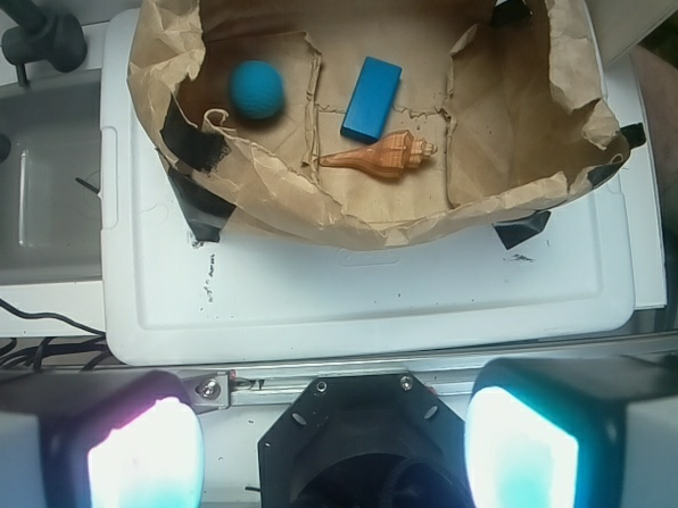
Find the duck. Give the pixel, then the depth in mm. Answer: This photo doesn't show any duck.
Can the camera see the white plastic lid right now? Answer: Yes.
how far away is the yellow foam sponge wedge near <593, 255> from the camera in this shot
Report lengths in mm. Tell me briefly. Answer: I can't spot any yellow foam sponge wedge.
